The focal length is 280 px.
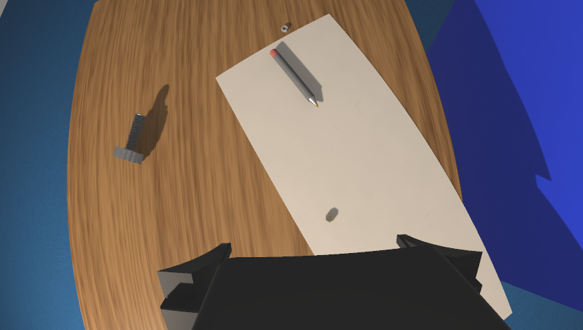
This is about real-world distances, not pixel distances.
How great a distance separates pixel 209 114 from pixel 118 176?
0.189m

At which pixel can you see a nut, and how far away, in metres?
[329,221], 0.344 metres

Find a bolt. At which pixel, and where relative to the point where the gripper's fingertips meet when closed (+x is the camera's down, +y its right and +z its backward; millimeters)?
[132,141], offset (-73, -252, -249)

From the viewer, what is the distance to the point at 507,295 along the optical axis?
3.290 feet

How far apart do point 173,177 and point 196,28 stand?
0.841ft

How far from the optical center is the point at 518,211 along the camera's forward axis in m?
0.575

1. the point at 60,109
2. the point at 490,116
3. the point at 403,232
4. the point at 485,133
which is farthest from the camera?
the point at 60,109

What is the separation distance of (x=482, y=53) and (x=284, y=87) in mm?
640

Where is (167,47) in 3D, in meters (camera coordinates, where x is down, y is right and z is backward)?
(-0.206, -0.217, -0.432)

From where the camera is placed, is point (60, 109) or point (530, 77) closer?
point (530, 77)

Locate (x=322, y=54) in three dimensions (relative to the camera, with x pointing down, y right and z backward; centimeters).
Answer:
(-15.9, 4.4, -38.6)

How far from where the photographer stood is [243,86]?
39.5 cm

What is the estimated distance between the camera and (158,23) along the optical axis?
447 millimetres

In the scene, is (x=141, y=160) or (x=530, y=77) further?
(x=530, y=77)

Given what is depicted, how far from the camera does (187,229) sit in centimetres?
37.4

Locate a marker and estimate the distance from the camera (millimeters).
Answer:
(293,76), 374 millimeters

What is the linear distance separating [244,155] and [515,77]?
654mm

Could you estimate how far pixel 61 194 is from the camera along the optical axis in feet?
4.768

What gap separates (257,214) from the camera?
1.194 ft

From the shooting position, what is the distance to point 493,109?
25.44 inches
